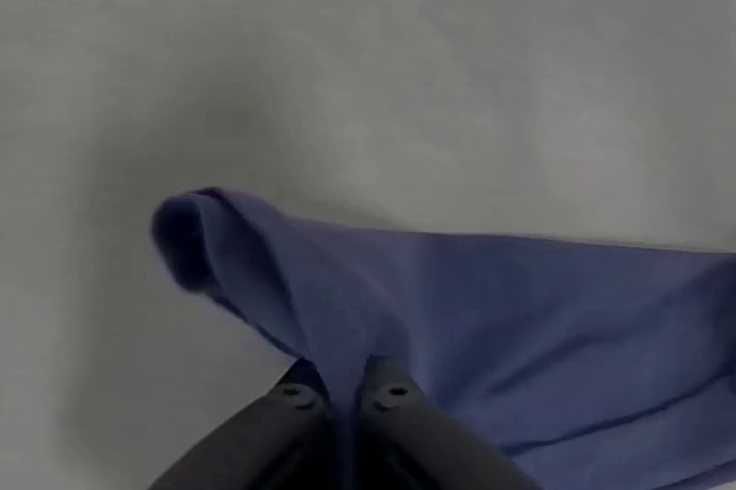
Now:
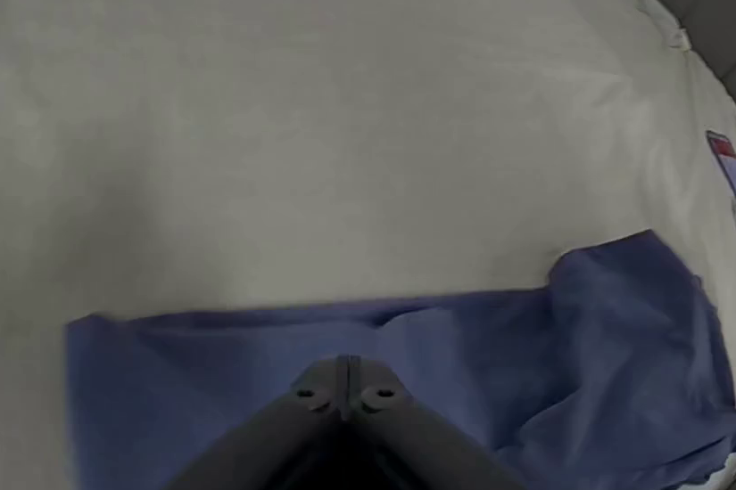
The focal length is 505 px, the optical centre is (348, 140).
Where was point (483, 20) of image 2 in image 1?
[734, 10]
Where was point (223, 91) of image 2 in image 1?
[568, 41]
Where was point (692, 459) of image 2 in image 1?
out of view
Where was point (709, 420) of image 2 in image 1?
out of view
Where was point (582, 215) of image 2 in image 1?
out of view
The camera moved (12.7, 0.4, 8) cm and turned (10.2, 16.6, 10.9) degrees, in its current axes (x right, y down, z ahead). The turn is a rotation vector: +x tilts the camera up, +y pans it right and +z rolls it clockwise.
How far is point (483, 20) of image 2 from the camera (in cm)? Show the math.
Same point in image 1: (734, 10)
Lens distortion: too large to triangulate
Depth: about 54.1 cm
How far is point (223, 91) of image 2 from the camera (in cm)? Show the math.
Same point in image 1: (568, 41)
Lens distortion: too large to triangulate
Depth: about 32.0 cm
